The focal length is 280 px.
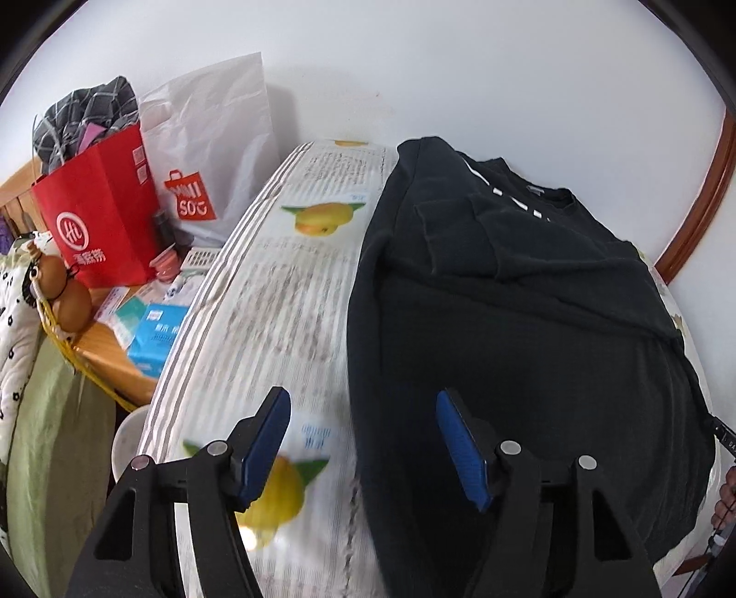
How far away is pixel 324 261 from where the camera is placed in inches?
9.09

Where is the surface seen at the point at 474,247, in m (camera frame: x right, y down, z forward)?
(0.101, -0.066, 0.240)

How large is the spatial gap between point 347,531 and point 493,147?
54.5 cm

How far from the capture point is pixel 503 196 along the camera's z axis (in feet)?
1.081

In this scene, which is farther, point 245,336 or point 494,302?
point 494,302

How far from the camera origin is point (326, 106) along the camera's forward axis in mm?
367

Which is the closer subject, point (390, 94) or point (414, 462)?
point (414, 462)

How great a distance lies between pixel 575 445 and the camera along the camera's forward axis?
148 mm

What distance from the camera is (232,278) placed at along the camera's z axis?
8.33 inches

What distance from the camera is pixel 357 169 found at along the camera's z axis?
0.348 meters

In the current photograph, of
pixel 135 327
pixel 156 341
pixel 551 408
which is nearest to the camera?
pixel 551 408

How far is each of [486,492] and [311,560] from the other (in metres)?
0.109

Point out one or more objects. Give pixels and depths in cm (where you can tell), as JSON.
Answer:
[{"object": "white wall", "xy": [460, 69]}, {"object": "black T-shirt", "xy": [506, 331], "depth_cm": 20.1}, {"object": "red paper bag", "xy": [99, 216]}, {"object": "white plastic bag", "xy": [207, 152], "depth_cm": 30.6}]

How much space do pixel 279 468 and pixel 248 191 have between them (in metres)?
0.400

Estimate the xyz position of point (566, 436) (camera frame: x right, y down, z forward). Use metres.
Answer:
(0.143, 0.083, 0.152)

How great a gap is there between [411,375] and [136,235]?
0.469 m

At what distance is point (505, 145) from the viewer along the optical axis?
38.2 centimetres

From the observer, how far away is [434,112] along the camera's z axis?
1.183ft
